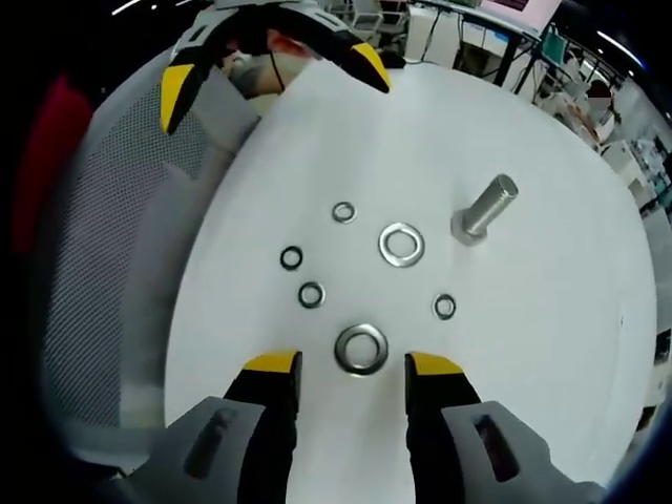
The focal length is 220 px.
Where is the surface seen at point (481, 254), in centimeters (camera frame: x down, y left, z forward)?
(-0.2, -11.5, 16.1)

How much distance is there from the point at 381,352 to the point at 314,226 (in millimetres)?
106

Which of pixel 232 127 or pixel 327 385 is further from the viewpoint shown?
pixel 232 127

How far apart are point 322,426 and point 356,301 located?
0.095 metres

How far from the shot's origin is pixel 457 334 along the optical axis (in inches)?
5.54

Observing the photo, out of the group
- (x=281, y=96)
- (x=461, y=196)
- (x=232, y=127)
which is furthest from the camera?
(x=281, y=96)

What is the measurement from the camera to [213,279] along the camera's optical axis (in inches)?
6.29

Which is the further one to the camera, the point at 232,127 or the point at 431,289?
the point at 232,127

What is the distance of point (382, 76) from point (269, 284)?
181 mm

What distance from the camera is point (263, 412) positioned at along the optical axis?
60 millimetres

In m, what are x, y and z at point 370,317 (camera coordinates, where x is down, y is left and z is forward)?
(0.041, -0.018, 0.148)

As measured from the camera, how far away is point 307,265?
162 mm

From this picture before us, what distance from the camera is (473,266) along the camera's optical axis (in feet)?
0.517

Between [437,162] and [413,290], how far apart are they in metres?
0.133

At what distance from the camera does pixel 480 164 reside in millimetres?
195

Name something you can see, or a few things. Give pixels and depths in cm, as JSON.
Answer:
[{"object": "large upright bolt", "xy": [485, 208], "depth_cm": 12.7}]

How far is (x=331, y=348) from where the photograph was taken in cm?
14.1

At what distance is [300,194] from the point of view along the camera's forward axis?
18.3 centimetres
